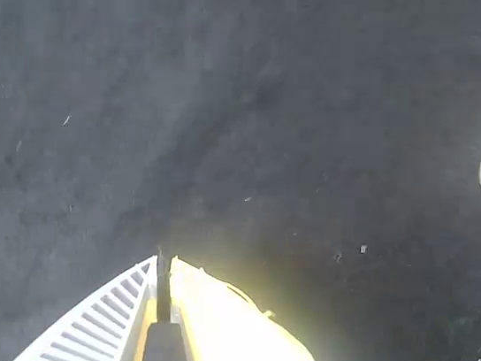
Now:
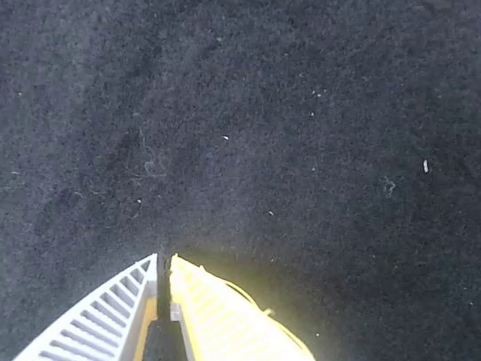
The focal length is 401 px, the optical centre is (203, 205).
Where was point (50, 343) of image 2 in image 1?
on the gripper
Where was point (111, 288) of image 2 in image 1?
on the gripper
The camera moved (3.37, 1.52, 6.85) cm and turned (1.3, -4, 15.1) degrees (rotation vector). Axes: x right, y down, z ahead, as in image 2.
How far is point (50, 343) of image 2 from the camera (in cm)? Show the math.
Same point in image 1: it moves with the camera, so can't triangulate
Estimated depth ≈ 8.7 cm
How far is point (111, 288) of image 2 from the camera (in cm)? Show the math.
Same point in image 1: it moves with the camera, so can't triangulate
Estimated depth ≈ 10.8 cm
